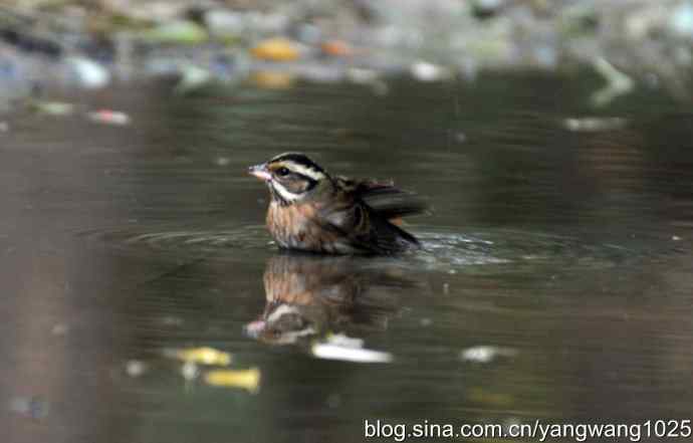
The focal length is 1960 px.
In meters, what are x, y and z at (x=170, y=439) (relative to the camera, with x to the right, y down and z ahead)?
(-0.50, 0.61, 5.51)

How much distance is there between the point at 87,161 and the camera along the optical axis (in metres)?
11.6

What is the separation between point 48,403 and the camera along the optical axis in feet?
19.3

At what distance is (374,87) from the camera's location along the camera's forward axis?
53.5 feet

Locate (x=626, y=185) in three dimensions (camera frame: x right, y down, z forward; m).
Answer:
(1.60, -0.21, 11.19)

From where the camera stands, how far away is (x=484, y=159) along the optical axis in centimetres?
1211

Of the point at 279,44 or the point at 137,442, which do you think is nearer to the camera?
the point at 137,442

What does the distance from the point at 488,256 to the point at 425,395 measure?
2.72 m

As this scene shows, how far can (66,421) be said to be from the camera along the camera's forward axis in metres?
5.70

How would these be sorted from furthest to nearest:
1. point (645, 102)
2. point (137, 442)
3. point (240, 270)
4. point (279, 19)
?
point (279, 19), point (645, 102), point (240, 270), point (137, 442)

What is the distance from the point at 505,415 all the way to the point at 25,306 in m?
2.24

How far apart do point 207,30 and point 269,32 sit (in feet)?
2.53

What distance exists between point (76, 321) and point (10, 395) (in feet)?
3.75

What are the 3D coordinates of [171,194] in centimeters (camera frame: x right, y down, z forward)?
(-93, -14, 1046)

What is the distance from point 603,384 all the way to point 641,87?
36.2 ft

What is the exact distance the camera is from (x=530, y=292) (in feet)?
26.1

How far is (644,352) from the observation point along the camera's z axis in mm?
6848

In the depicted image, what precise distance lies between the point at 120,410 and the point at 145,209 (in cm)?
414

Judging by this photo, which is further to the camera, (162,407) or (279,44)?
(279,44)

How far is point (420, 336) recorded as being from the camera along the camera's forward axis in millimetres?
7004

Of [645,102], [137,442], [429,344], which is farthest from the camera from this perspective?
[645,102]

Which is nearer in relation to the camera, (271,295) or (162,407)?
(162,407)

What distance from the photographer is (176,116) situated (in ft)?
45.6
